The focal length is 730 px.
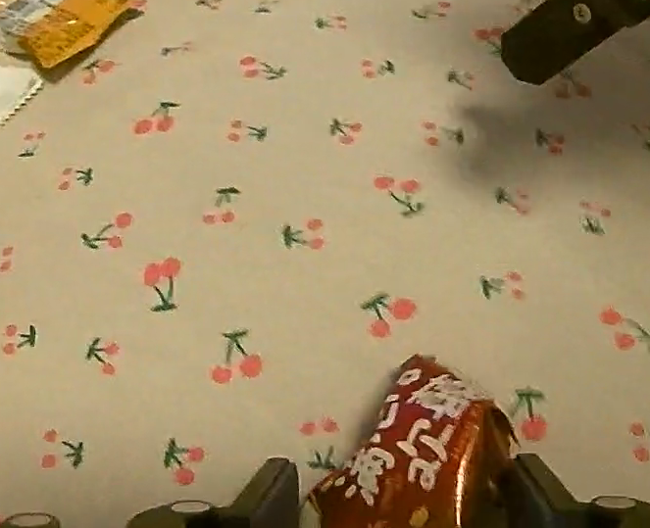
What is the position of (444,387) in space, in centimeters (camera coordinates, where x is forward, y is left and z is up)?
(15.3, -2.5, -2.6)

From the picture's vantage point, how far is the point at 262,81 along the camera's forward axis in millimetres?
254

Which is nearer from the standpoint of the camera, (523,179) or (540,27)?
(540,27)

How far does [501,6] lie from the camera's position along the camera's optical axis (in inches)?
10.88

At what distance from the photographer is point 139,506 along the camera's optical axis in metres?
0.171

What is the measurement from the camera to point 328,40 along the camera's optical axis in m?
0.267

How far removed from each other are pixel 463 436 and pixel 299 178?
4.39 inches

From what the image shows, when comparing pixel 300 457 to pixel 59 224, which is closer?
pixel 300 457

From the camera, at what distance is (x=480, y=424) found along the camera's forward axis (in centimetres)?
14.2

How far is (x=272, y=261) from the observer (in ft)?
0.688

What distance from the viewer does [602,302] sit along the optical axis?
193mm

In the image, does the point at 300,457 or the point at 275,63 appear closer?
the point at 300,457

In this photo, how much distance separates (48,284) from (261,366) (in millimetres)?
75

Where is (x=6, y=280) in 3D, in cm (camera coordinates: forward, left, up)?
(21.6, 10.1, -0.4)

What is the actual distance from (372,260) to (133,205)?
0.260ft

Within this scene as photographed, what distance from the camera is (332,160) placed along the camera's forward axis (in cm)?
23.0

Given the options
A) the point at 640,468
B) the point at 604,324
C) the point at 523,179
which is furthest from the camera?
the point at 523,179

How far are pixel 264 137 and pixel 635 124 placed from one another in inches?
5.00

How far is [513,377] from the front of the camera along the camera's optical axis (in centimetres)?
18.2

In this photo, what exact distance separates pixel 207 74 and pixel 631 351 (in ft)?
0.569

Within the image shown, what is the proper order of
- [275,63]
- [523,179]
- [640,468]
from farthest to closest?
1. [275,63]
2. [523,179]
3. [640,468]

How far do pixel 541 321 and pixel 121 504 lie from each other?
12.1 cm

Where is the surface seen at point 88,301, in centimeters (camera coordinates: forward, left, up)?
(20.8, 7.0, -1.0)
